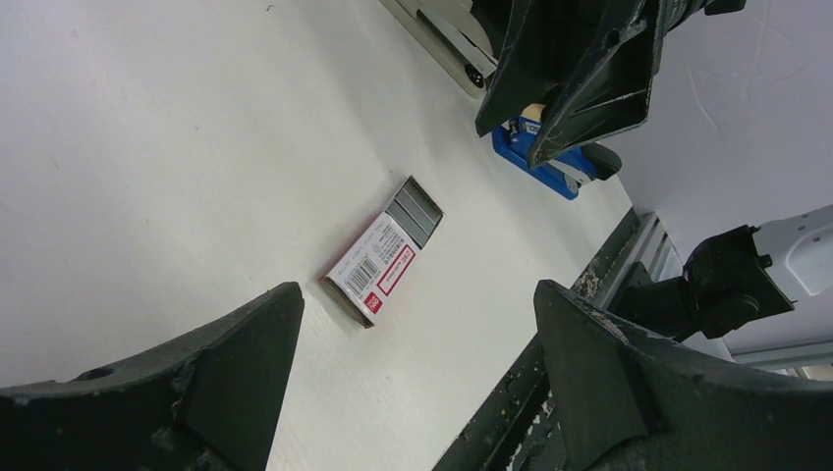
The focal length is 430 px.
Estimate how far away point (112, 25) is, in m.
0.209
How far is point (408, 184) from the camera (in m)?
0.306
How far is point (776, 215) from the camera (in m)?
0.647
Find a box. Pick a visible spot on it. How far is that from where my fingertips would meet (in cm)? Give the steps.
Where the fingertips would meet: at (417, 290), depth ~ 14.9 cm
Box: at (362, 280), depth ~ 24.2 cm
Forward = object depth - fingertip depth = 24.2 - 14.9 = 9.3 cm
Right of the fingertips ~ -3.2 cm
Down from the fingertips ~ 0.6 cm
Total distance = sqrt(forward**2 + right**2 + down**2) = sqrt(9.3**2 + (-3.2)**2 + 0.6**2) = 9.9 cm
